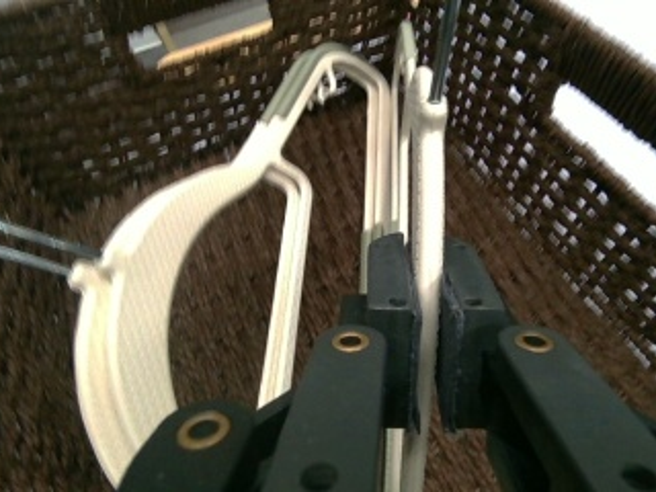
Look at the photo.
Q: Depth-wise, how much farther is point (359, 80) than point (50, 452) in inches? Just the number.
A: 4.8
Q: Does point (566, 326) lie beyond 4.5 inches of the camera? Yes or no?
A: Yes.
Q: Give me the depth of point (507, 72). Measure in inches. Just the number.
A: 8.7
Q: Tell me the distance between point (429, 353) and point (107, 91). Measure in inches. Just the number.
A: 9.6
